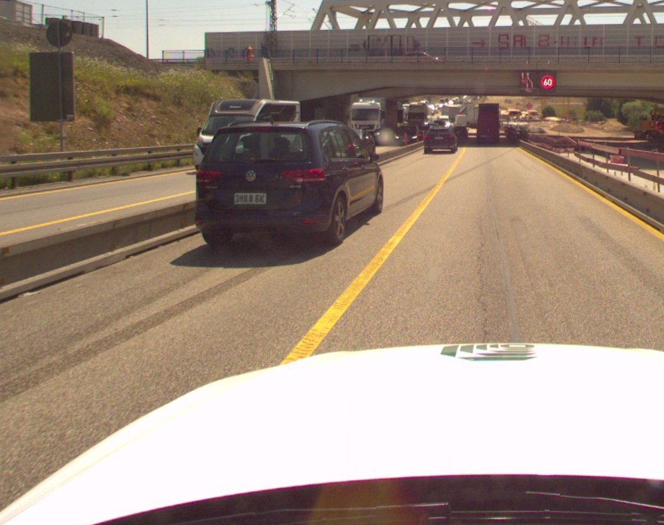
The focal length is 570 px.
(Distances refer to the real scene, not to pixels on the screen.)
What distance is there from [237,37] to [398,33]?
1995 cm

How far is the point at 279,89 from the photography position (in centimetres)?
5222

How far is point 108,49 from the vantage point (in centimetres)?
4968

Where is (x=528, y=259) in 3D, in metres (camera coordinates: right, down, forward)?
(2.28, 0.03, 6.52)

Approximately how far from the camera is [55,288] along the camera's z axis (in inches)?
264

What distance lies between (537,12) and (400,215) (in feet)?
201

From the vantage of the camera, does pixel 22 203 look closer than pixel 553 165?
Yes

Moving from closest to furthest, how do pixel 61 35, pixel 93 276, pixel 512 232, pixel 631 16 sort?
pixel 93 276
pixel 512 232
pixel 61 35
pixel 631 16

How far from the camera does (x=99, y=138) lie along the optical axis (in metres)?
27.3

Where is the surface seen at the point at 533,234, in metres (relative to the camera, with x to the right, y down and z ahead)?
(2.85, -0.31, 7.93)

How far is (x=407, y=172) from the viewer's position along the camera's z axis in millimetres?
19812

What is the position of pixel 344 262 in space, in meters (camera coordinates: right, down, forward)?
(0.19, 0.01, 6.97)

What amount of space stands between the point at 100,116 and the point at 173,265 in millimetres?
24112

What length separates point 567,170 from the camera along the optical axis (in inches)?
666

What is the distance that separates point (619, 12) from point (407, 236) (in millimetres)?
62932

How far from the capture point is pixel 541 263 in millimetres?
6207

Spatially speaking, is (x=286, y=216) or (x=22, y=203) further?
(x=22, y=203)

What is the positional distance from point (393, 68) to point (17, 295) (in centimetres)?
4317

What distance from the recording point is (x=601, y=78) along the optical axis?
3959cm

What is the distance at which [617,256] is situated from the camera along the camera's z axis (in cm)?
630

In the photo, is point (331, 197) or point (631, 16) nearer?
point (331, 197)

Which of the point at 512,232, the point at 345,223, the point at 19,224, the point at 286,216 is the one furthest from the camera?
the point at 19,224

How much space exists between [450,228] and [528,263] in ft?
8.22
